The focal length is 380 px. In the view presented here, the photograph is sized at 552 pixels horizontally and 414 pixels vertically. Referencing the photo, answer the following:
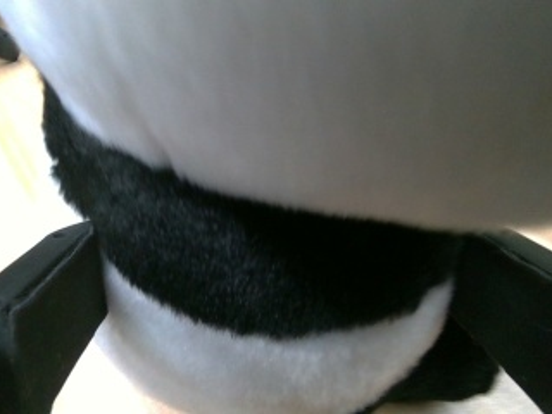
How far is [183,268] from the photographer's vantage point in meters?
0.072

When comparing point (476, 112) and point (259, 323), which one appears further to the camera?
point (259, 323)

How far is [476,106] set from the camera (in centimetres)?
4.6

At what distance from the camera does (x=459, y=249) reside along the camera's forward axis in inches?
3.36

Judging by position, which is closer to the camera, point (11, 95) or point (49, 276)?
point (49, 276)

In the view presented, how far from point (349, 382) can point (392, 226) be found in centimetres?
3.9

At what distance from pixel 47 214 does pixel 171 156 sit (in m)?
0.170

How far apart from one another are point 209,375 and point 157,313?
0.062 feet

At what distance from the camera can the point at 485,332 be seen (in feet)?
0.273

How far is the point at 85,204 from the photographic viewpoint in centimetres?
7.8

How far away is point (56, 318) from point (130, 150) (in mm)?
34

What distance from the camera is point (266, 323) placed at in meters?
0.076

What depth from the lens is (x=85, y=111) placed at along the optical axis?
6.1cm

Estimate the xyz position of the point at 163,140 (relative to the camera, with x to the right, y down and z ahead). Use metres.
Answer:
(-0.018, -0.011, 0.058)

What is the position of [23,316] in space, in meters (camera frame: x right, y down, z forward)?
(-0.040, 0.017, 0.056)

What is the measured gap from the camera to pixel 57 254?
0.070 m
